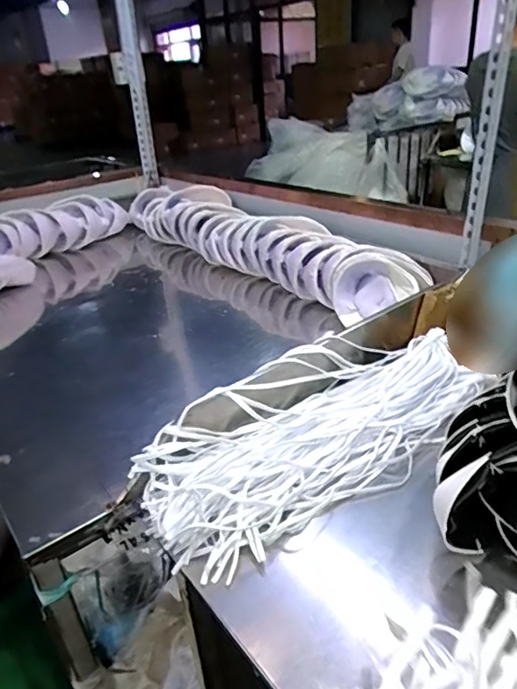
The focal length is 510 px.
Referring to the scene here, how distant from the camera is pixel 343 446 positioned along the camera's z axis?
25.13 inches

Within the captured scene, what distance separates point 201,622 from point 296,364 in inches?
13.12

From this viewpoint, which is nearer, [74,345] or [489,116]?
[489,116]

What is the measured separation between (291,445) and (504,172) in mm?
1920

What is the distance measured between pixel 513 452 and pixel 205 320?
70.5cm

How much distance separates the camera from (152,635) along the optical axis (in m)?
1.165

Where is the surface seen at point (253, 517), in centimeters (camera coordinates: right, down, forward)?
(-0.5, 18.7, 55.4)

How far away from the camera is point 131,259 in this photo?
1799 mm

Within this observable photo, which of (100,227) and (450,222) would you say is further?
(100,227)

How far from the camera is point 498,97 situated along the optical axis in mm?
778

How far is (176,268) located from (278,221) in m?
0.477

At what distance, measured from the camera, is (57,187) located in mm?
1666

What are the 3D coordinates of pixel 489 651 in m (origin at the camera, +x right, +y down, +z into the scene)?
(0.120, 0.160, 0.266)

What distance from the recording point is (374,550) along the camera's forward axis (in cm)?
53.2

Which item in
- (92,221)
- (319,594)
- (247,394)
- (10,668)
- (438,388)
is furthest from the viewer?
(92,221)

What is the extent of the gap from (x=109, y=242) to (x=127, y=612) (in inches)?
42.45

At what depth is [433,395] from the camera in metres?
0.719

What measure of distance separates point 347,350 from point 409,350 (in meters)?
0.109

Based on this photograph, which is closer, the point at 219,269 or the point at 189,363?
the point at 189,363

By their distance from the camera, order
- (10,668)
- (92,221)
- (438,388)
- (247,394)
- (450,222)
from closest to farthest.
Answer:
(247,394)
(438,388)
(450,222)
(10,668)
(92,221)

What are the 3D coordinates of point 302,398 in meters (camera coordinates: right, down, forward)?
(0.062, 0.078, 0.734)

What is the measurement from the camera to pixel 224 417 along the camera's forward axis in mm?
649

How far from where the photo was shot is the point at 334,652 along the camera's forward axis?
0.442 m
